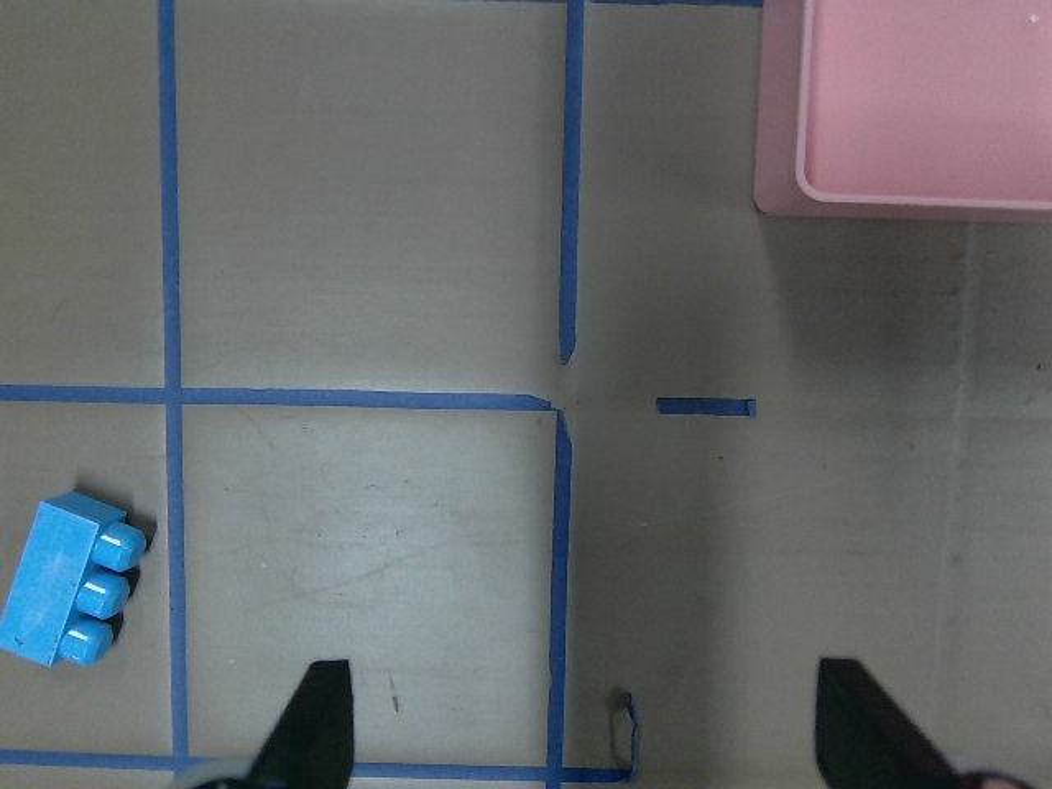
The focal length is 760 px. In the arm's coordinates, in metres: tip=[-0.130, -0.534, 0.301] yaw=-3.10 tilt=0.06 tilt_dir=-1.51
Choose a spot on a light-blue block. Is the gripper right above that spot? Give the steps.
Light-blue block: at (68, 587)
Spot straight below the gripper: (555, 465)
Offset right in the picture ≈ -0.289 m
Offset up in the picture ≈ -0.064 m
Picture right, in the arm's axes = (cos(yaw), sin(yaw)) = (cos(-3.10), sin(-3.10)) = (-0.999, -0.042)
Picture up, in the arm's axes = (-sin(yaw), cos(yaw)) = (0.042, -0.999)
Move = offset right × picture right + offset up × picture up = -0.289 × (-0.999, -0.042) + (-0.064) × (0.042, -0.999) = (0.286, 0.076) m
Target = tip + move = (-0.130, -0.534) + (0.286, 0.076) = (0.156, -0.458) m
Distance to move = √(0.286² + 0.076²) = 0.296 m
Lined up (within 0.02 m)? 0.296 ≥ 0.02, so no
